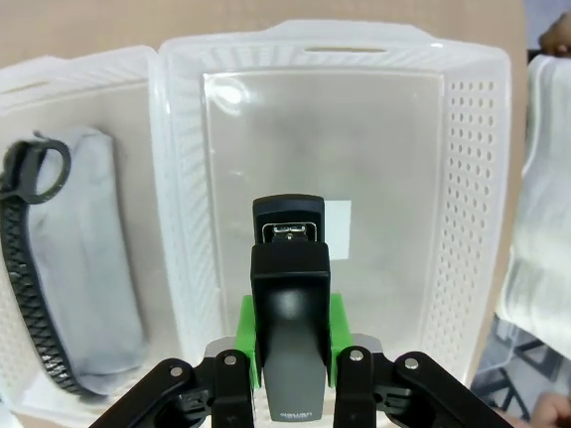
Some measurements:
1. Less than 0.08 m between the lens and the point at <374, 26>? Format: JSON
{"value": false}
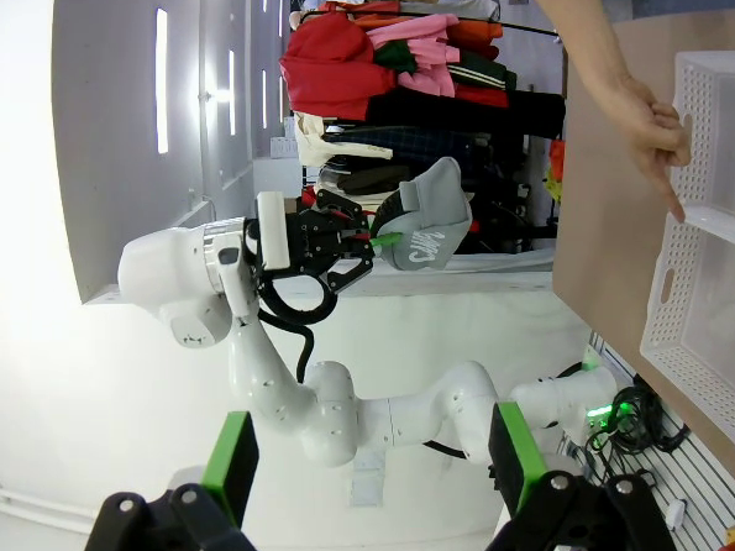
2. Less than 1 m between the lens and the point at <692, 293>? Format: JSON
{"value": true}
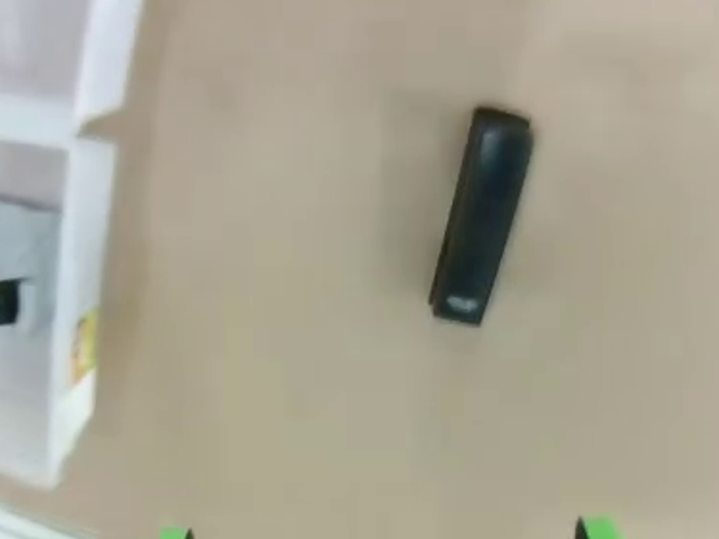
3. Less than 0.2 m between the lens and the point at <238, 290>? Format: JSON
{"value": false}
